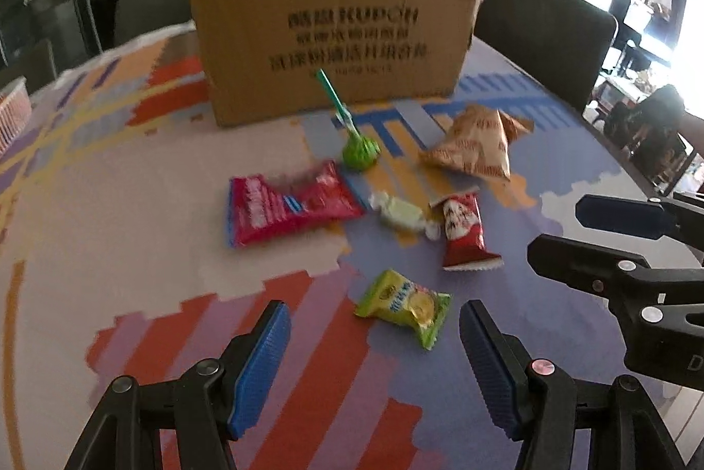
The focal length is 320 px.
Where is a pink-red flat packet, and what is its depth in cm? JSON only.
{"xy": [291, 208], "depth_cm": 17.7}
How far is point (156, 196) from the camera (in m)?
0.195
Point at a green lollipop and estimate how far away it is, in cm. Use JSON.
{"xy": [361, 152], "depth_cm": 20.6}
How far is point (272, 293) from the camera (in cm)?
16.2
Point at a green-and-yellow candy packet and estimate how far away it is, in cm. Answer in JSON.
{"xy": [405, 305], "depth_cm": 14.9}
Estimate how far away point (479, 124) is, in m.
0.211
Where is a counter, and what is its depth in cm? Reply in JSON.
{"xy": [121, 245], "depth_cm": 16.8}
